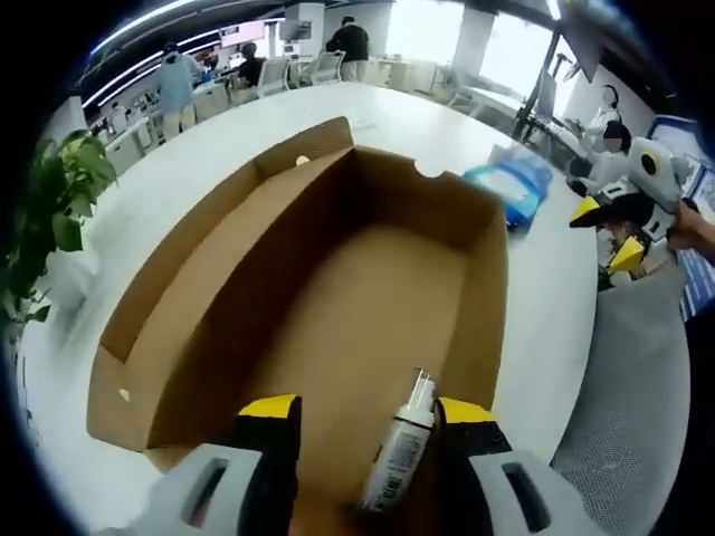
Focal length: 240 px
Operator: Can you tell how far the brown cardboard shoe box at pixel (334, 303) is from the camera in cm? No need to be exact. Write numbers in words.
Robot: twenty-one centimetres
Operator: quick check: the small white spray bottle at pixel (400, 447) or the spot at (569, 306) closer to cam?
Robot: the small white spray bottle at pixel (400, 447)
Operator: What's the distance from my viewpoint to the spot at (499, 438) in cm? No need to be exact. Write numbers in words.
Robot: seven centimetres
